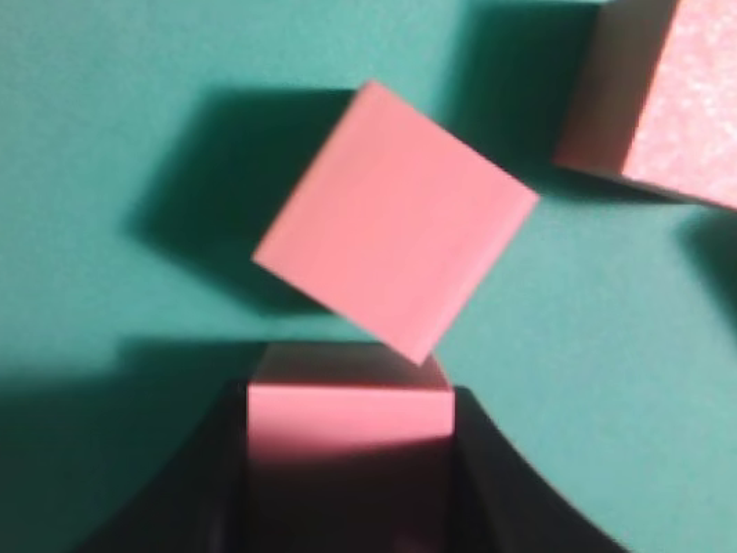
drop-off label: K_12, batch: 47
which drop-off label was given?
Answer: K_12
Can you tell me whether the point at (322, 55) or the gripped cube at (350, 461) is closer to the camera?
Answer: The gripped cube at (350, 461).
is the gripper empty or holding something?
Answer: holding a cube
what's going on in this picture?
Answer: a close-up wrist-camera view of a few pinkish-red cubes on a green surface, with one at the bottom between dark gripper fingers.
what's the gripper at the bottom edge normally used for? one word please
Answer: grasping
